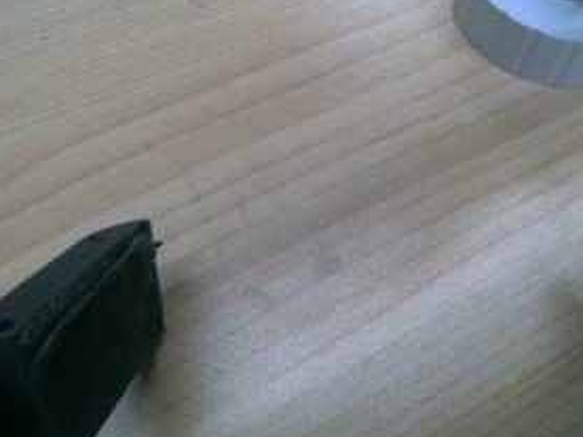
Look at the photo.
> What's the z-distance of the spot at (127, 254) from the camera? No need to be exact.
approximately 8cm
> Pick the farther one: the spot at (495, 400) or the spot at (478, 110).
the spot at (478, 110)
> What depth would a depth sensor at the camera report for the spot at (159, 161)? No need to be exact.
approximately 12cm
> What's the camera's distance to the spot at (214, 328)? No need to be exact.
approximately 10cm
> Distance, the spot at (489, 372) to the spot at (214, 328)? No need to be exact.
approximately 6cm
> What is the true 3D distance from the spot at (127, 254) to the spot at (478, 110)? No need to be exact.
approximately 9cm
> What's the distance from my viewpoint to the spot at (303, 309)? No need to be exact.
approximately 10cm
